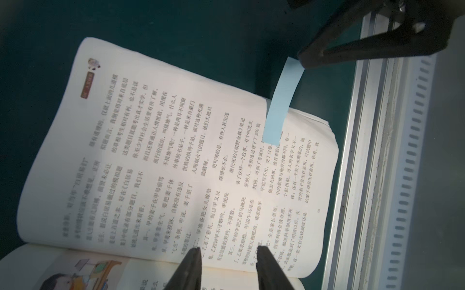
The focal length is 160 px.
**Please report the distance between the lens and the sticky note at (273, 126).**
about 16.6 centimetres

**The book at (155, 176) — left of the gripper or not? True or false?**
true

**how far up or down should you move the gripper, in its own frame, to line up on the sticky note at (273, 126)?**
3.3 centimetres up

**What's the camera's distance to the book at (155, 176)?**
about 14.2 centimetres

